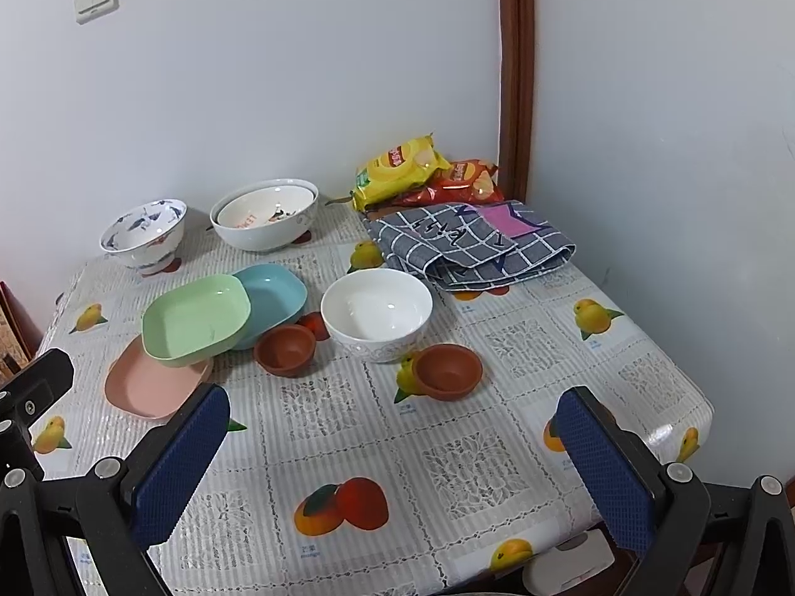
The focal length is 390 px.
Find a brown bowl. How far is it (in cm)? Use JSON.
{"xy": [447, 371], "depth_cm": 39.3}
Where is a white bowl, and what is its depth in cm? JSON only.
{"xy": [374, 312], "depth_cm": 47.4}
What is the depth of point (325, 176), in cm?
75.0
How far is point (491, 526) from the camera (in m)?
0.268
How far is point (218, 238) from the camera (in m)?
0.676
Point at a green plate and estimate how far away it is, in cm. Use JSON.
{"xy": [196, 320], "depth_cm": 44.0}
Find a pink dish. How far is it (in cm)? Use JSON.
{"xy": [144, 388], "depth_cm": 38.9}
